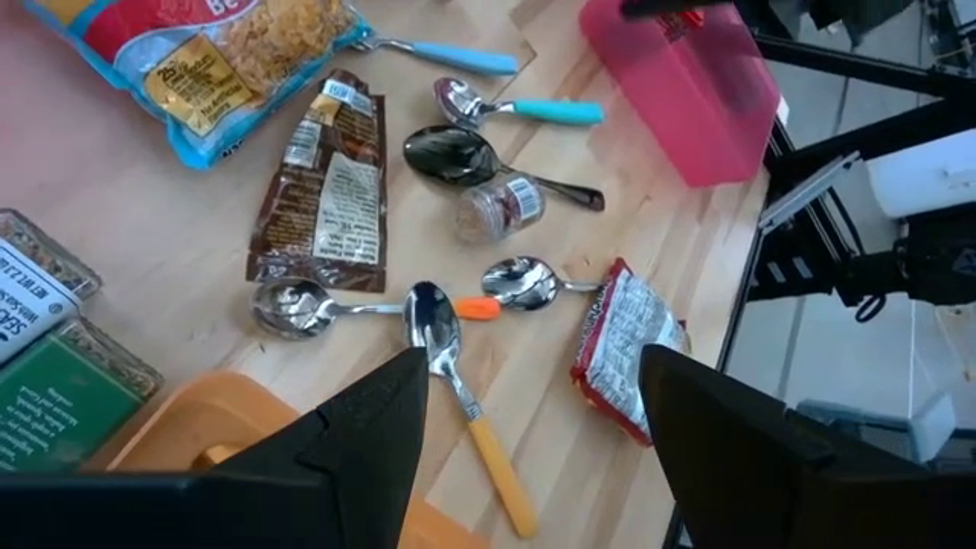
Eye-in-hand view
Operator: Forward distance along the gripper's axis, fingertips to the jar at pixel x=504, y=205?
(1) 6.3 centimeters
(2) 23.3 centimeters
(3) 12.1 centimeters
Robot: 2
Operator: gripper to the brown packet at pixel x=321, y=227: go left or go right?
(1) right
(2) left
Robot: 2
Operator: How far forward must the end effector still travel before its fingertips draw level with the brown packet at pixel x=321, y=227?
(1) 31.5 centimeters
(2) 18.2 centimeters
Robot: 2
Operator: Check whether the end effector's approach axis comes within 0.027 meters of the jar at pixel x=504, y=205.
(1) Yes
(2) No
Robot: 1
